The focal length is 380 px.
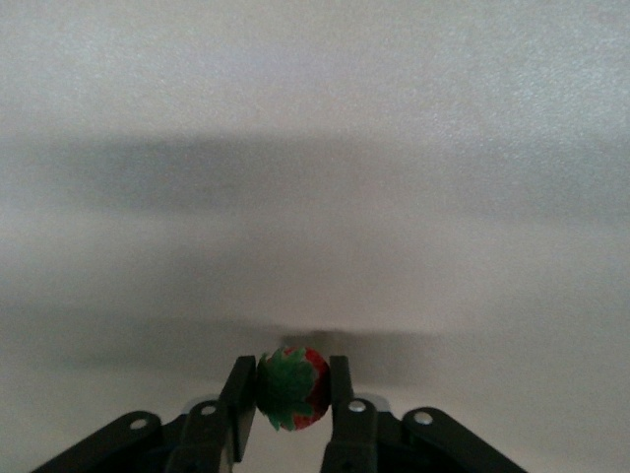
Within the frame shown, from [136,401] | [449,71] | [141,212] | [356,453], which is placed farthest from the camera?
[136,401]

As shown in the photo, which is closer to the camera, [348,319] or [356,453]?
[356,453]

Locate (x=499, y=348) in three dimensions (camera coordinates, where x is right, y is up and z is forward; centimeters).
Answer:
(7.7, -4.7, 16.0)

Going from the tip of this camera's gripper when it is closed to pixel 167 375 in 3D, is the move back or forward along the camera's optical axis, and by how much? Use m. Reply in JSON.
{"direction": "forward", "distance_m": 0.022}

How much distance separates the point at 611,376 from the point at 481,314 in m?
0.060

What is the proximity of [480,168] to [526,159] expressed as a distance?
0.053 ft

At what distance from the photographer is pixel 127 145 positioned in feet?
0.515

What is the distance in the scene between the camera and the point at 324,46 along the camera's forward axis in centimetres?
13.8

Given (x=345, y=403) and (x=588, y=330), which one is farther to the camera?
(x=588, y=330)

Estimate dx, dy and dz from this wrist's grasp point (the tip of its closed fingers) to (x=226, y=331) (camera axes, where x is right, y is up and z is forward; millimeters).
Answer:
(-31, 17, 10)

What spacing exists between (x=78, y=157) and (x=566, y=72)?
0.192 metres

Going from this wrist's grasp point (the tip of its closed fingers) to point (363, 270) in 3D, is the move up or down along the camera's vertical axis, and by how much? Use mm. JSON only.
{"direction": "up", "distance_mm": 46}

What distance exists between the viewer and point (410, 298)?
16.0cm

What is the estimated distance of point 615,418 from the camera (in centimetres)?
16.2

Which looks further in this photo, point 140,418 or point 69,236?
point 69,236

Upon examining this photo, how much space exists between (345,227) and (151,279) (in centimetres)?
9.2

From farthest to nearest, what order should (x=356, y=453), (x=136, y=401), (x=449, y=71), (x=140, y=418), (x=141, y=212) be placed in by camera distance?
(x=136, y=401) > (x=141, y=212) > (x=449, y=71) > (x=140, y=418) > (x=356, y=453)

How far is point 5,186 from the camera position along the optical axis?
170 mm

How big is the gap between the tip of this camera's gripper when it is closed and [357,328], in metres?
0.035

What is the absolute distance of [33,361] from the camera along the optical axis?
0.639 feet

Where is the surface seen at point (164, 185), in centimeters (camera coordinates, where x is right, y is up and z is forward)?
(-6.4, 2.2, 16.0)

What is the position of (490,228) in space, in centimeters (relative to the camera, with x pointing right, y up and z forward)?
(6.7, 0.4, 14.7)

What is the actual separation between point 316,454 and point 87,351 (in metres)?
0.124

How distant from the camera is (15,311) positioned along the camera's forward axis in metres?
0.188

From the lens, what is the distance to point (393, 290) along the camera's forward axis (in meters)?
0.160

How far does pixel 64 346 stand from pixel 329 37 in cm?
19.0

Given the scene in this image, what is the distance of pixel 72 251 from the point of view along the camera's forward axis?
17.4 centimetres
